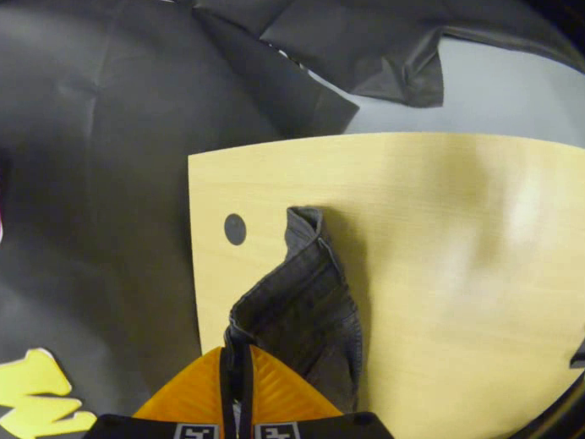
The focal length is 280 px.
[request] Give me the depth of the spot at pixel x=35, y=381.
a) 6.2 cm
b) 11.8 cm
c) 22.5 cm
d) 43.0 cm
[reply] c
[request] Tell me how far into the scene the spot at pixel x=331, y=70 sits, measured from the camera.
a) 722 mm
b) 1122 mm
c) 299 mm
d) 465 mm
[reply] a
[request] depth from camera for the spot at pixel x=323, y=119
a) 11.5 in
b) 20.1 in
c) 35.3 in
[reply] c
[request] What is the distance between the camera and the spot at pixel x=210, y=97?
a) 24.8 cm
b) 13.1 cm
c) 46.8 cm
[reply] c
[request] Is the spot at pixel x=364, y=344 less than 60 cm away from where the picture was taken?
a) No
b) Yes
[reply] b
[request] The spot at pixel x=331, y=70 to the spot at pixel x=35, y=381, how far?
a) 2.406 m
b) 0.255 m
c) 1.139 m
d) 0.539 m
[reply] c
